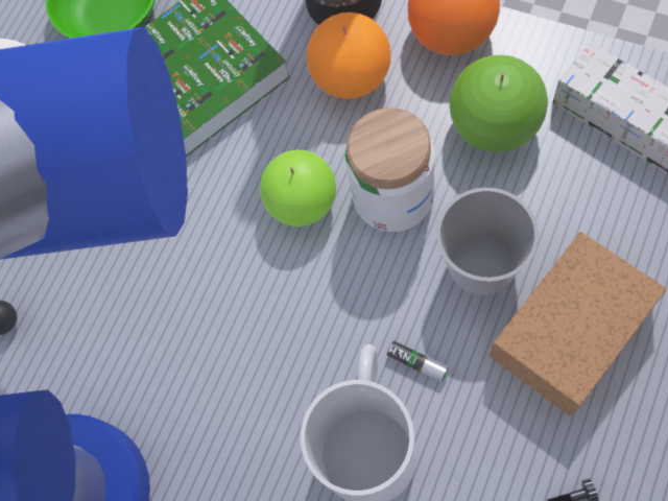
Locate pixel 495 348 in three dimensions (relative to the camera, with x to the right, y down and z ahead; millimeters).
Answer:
(127, 77, 679)

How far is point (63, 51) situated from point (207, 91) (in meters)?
0.440

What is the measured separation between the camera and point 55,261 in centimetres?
78.6

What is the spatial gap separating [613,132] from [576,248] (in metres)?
0.134

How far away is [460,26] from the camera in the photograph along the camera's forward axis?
2.479ft

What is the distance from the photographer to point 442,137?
78.8cm

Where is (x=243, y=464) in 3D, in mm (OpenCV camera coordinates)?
(-74, 176, 705)

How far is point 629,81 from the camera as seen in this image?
743 millimetres

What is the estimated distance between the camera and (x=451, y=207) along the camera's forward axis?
684 mm

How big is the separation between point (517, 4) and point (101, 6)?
95.2 centimetres

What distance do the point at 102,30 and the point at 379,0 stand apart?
0.280 meters

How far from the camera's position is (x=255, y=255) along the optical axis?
2.518ft

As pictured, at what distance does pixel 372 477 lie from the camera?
68.7 cm

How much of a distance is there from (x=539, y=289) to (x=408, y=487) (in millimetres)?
188

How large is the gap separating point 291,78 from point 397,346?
28.5 cm

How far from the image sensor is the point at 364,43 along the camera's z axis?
29.61 inches

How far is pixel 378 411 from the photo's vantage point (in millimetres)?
704

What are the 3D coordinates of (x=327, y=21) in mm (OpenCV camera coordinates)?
(-6, -205, 768)
